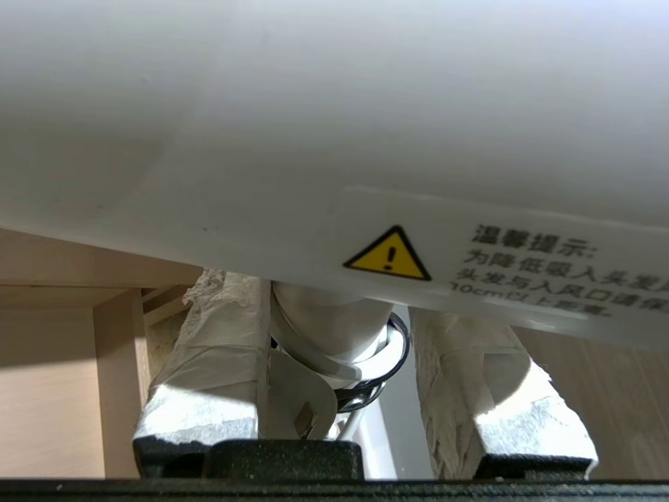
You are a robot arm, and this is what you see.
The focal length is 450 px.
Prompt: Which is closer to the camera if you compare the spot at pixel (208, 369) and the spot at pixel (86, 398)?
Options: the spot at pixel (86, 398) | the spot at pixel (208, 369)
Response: the spot at pixel (208, 369)

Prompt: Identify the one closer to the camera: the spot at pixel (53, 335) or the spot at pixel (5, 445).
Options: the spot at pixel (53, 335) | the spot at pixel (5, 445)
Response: the spot at pixel (5, 445)

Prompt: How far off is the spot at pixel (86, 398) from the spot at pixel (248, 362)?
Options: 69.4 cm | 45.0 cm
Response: 69.4 cm

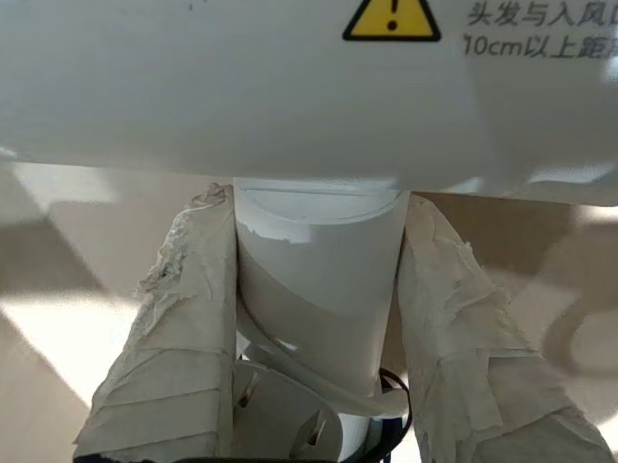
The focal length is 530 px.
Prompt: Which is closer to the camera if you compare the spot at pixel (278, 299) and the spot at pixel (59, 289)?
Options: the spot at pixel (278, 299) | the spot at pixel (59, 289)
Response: the spot at pixel (278, 299)

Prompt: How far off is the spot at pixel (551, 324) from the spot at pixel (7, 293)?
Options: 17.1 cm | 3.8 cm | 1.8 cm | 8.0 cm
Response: 17.1 cm

